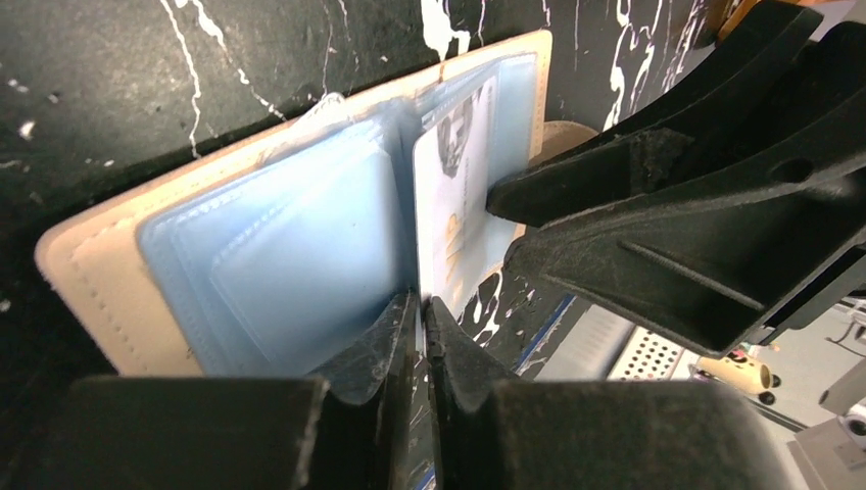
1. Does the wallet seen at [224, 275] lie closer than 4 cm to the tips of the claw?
no
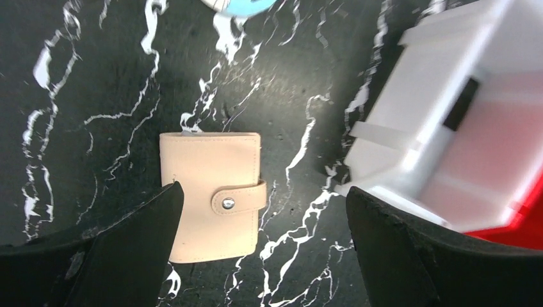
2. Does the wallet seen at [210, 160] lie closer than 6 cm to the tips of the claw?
no
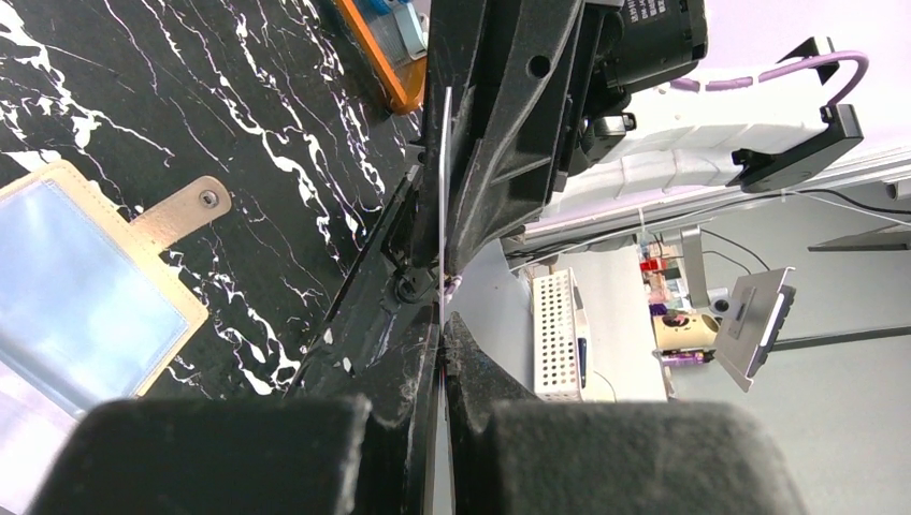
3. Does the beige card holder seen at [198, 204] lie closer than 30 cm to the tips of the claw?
yes
